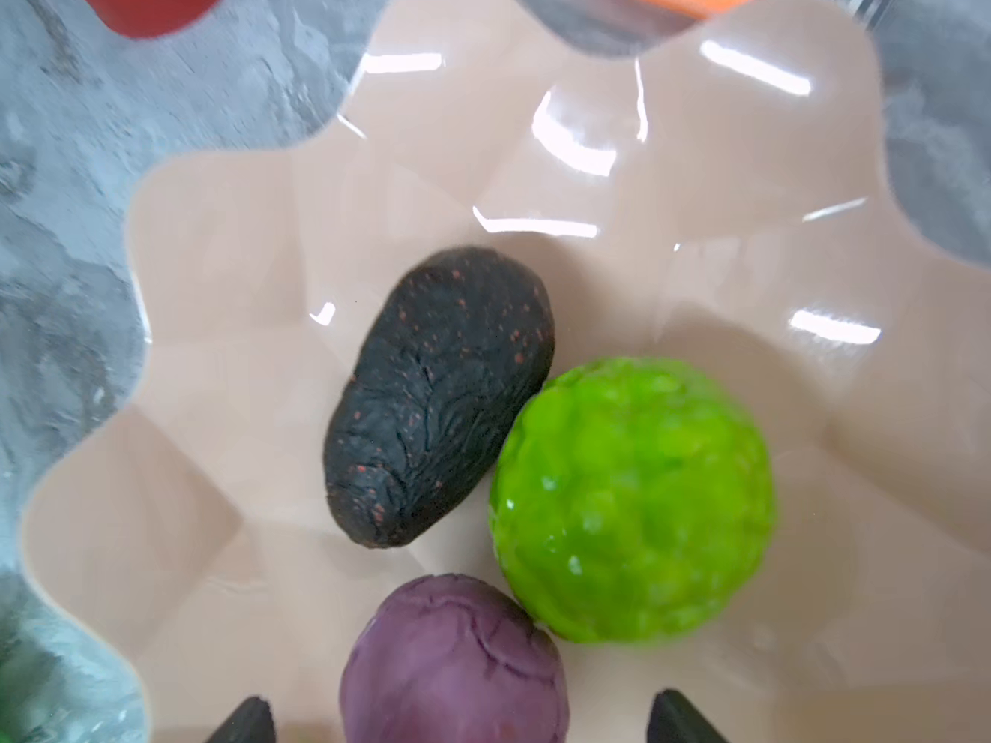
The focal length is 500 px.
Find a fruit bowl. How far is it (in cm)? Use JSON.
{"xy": [962, 408], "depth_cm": 11.4}
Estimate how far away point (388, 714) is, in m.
0.111
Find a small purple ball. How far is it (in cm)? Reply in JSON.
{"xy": [453, 680], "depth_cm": 10.9}
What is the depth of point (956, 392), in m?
0.115
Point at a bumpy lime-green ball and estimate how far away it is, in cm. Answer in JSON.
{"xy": [633, 492], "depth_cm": 10.0}
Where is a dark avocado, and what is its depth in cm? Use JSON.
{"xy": [457, 349], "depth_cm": 13.0}
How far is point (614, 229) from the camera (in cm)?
15.6
